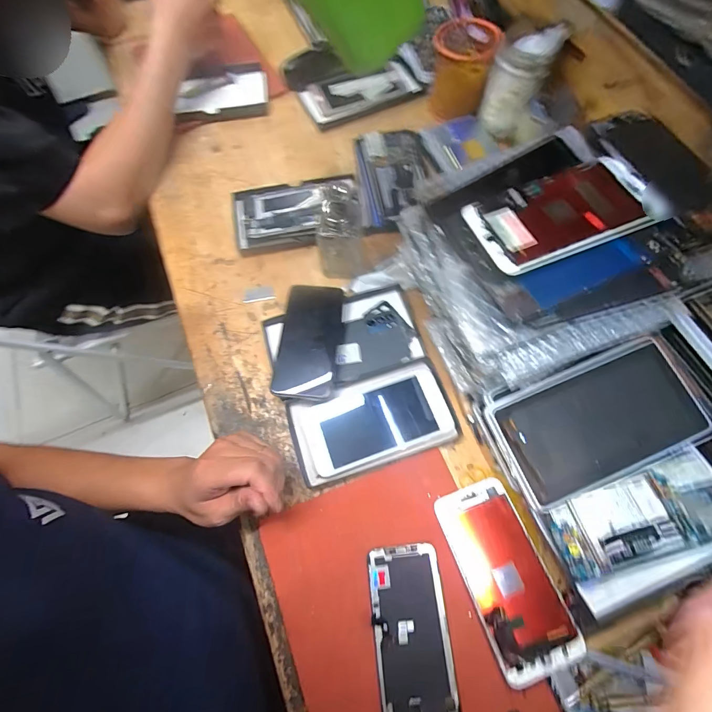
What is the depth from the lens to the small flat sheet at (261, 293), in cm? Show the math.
Edges: (243, 297), (274, 293)
True size across the view ≈ 4.2 cm
Size in pixels = sqrt((274 - 243)^2 + (297 - 293)^2) = 31 px
Focal length ≈ 370 px
Distance from the camera = focal length * true size / size in pixels = 370 * 4.2 / 31 = 50.1 cm
